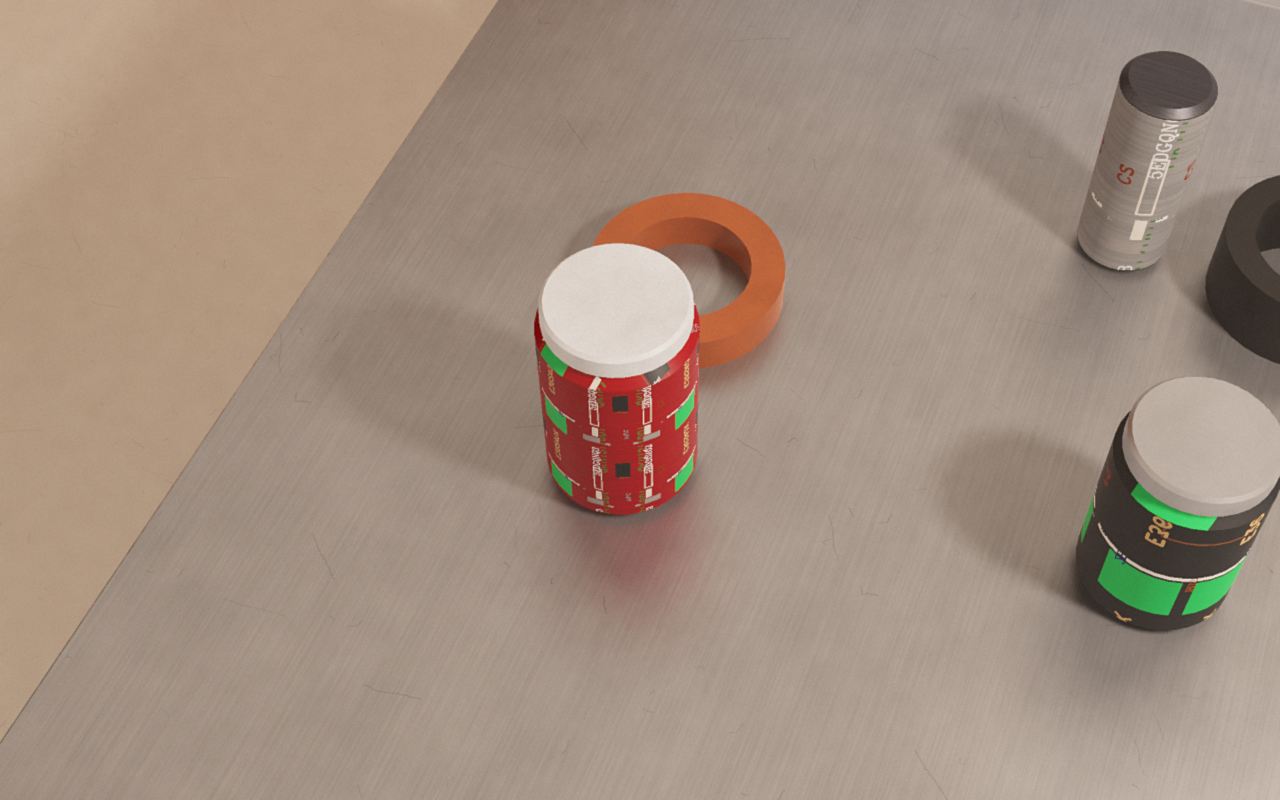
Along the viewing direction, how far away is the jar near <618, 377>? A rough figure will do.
86 cm
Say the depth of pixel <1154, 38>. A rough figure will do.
117 cm
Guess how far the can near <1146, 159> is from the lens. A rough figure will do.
98 cm
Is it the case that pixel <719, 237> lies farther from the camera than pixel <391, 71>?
no
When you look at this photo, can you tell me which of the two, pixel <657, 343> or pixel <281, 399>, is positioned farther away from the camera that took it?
pixel <281, 399>
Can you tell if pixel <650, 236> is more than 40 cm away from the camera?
yes
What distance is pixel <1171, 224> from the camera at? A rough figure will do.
103 cm
